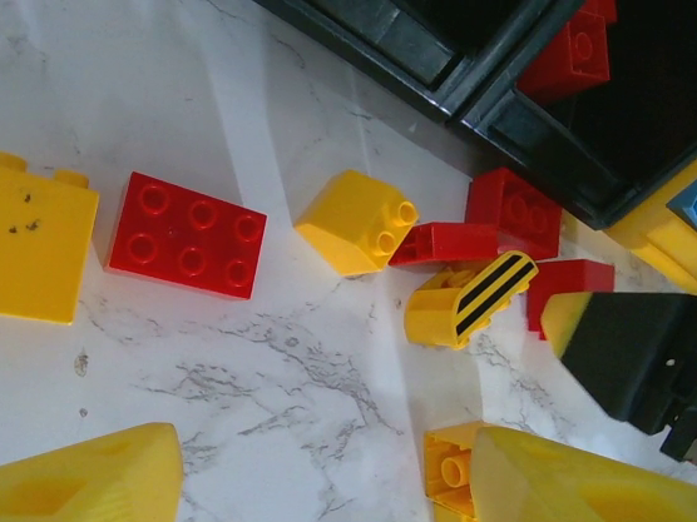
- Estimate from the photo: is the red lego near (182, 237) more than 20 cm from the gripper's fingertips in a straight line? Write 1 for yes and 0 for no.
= 0
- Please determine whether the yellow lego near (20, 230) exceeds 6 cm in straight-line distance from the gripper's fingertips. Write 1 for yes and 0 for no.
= 1
